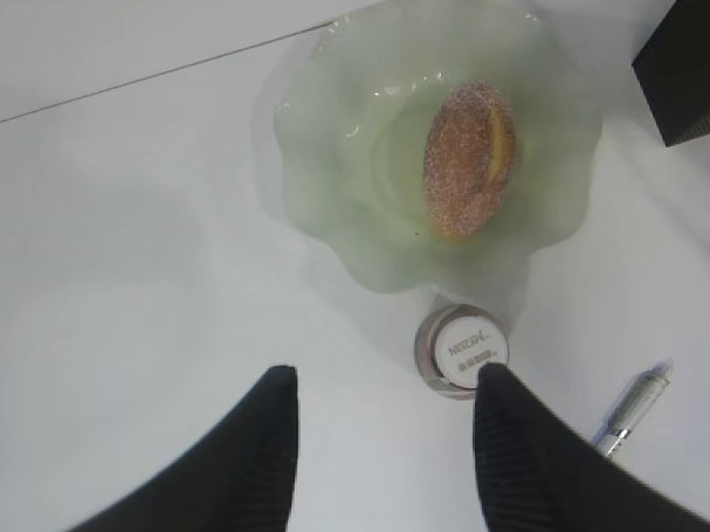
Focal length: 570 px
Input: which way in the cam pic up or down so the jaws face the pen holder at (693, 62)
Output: up
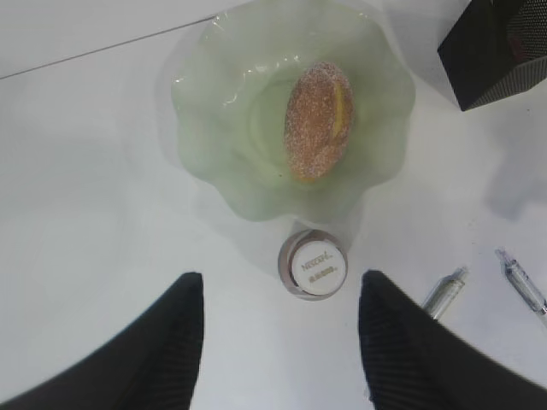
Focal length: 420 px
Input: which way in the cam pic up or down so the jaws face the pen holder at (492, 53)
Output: up
